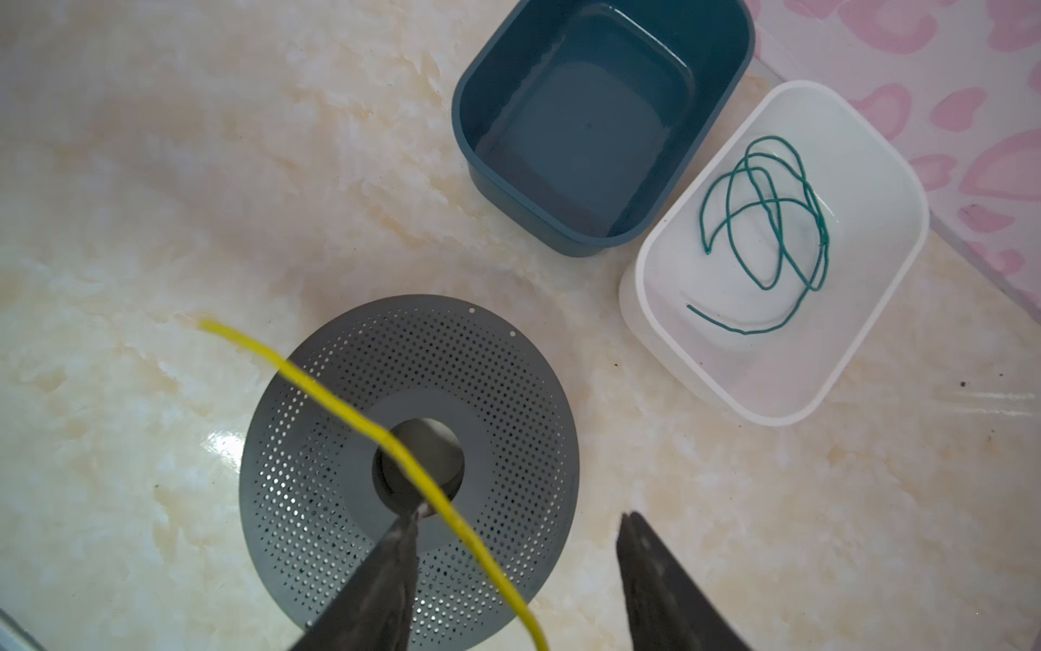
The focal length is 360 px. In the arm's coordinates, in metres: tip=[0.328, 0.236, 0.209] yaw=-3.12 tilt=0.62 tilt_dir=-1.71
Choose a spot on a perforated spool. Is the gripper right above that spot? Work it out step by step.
Perforated spool: at (413, 356)
Where the gripper would land: (489, 448)
Gap right in the image: about -0.048 m
Gap up in the image: about 0.053 m
Image right, in the arm's axes = (cos(yaw), sin(yaw)) = (cos(-3.12), sin(-3.12)) = (-1.000, -0.022)
Image up, in the arm's axes = (-sin(yaw), cos(yaw)) = (0.022, -1.000)
Move = gap right * image right + gap up * image up = -0.048 * (-1.000, -0.022) + 0.053 * (0.022, -1.000) = (0.049, -0.052) m
Goal = tip + move = (0.328, 0.236) + (0.049, -0.052) = (0.377, 0.184) m
Distance to move = sqrt(0.049^2 + (-0.052)^2) = 0.071 m
Lined up (within 0.02 m)? 0.071 >= 0.02, so no
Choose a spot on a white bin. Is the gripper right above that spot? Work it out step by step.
White bin: at (768, 376)
Where the gripper would land: (489, 448)
Gap right in the image: about 0.234 m
Gap up in the image: about 0.043 m
Image right, in the arm's axes = (cos(yaw), sin(yaw)) = (cos(-3.12), sin(-3.12)) = (-1.000, -0.022)
Image up, in the arm's axes = (-sin(yaw), cos(yaw)) = (0.022, -1.000)
Move = gap right * image right + gap up * image up = 0.234 * (-1.000, -0.022) + 0.043 * (0.022, -1.000) = (-0.233, -0.048) m
Goal = tip + move = (0.328, 0.236) + (-0.233, -0.048) = (0.095, 0.188) m
Distance to move = sqrt((-0.233)^2 + (-0.048)^2) = 0.238 m
Lined up (within 0.02 m)? 0.238 >= 0.02, so no
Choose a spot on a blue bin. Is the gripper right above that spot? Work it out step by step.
Blue bin: at (594, 91)
Where the gripper would land: (489, 448)
Gap right in the image: about 0.096 m
Gap up in the image: about 0.286 m
Image right, in the arm's axes = (cos(yaw), sin(yaw)) = (cos(-3.12), sin(-3.12)) = (-1.000, -0.022)
Image up, in the arm's axes = (-sin(yaw), cos(yaw)) = (0.022, -1.000)
Move = gap right * image right + gap up * image up = 0.096 * (-1.000, -0.022) + 0.286 * (0.022, -1.000) = (-0.090, -0.288) m
Goal = tip + move = (0.328, 0.236) + (-0.090, -0.288) = (0.238, -0.052) m
Distance to move = sqrt((-0.090)^2 + (-0.288)^2) = 0.302 m
Lined up (within 0.02 m)? 0.302 >= 0.02, so no
